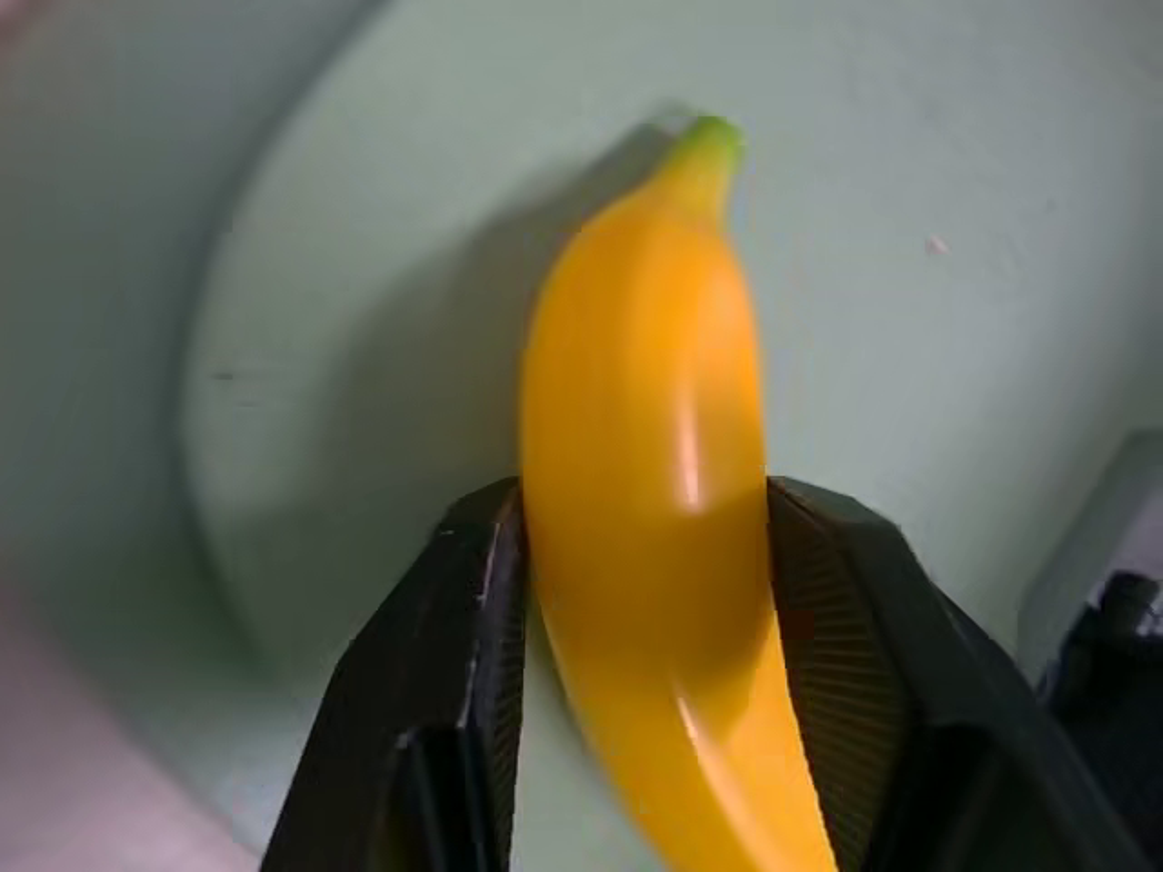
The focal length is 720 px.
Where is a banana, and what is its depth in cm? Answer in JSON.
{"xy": [664, 475], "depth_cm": 8.9}
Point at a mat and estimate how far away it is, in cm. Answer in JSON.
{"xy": [945, 235], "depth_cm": 15.9}
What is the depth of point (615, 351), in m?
0.094
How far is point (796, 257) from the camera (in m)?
0.134
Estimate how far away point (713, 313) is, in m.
0.098
